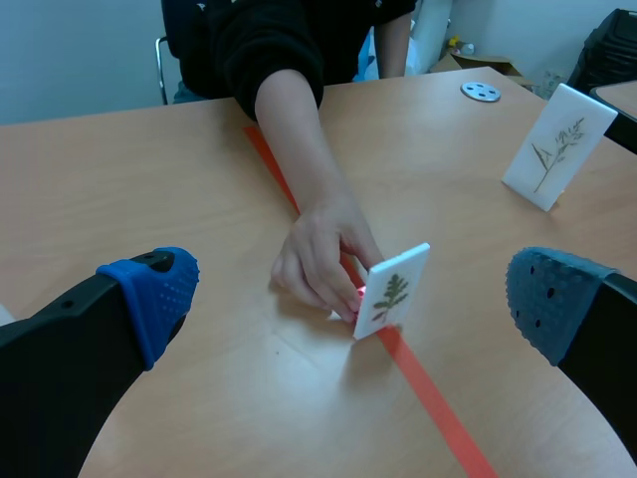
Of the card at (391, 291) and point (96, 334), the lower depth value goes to point (96, 334).
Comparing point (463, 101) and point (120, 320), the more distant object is point (463, 101).
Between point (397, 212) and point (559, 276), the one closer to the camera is point (559, 276).
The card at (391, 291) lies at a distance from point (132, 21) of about 0.932 metres.
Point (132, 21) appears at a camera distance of 0.888 metres.
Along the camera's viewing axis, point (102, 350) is 0.079 metres out.
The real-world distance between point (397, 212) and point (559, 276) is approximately 0.403 metres.
